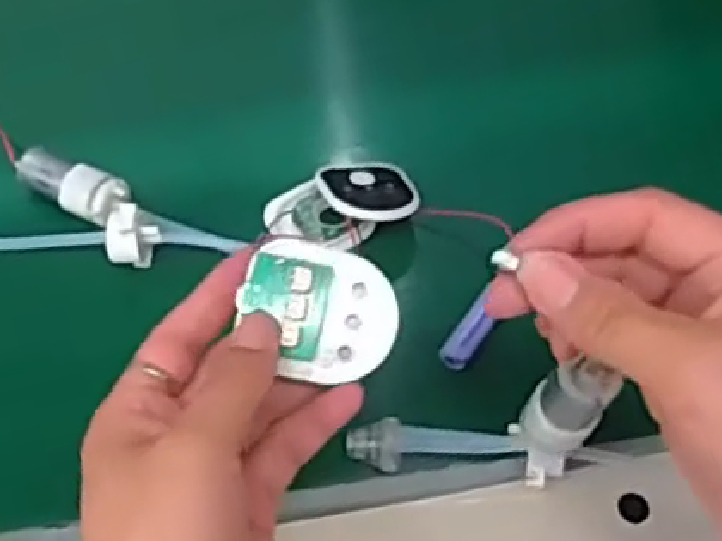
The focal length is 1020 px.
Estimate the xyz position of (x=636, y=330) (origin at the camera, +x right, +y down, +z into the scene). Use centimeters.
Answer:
(8.2, 1.8, 30.8)

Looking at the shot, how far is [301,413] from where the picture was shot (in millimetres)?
375

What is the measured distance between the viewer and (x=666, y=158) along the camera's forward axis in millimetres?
849

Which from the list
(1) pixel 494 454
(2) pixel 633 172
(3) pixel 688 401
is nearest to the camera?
(3) pixel 688 401

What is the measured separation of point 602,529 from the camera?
1.492 ft

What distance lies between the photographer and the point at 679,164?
84.4cm

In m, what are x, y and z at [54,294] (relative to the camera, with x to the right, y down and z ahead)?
(-0.187, 0.015, 0.612)

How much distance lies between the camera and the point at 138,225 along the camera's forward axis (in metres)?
0.514

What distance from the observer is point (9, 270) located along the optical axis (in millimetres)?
598

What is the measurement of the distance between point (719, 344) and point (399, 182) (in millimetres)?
272

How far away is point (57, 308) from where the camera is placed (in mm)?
613

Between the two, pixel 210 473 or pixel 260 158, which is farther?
pixel 260 158

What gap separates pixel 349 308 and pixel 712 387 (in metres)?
0.129

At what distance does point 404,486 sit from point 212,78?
0.506 m

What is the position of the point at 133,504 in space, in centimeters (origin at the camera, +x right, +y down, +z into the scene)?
(-7.1, 7.3, 31.2)

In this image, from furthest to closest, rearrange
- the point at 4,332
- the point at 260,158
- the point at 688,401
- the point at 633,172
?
1. the point at 260,158
2. the point at 633,172
3. the point at 4,332
4. the point at 688,401

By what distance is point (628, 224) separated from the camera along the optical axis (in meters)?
0.322

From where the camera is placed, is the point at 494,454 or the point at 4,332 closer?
the point at 494,454

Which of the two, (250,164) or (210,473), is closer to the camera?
(210,473)

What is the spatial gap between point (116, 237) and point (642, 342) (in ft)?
0.956

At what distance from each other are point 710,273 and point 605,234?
3.4cm

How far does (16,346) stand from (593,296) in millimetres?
398

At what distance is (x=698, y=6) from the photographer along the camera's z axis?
785mm
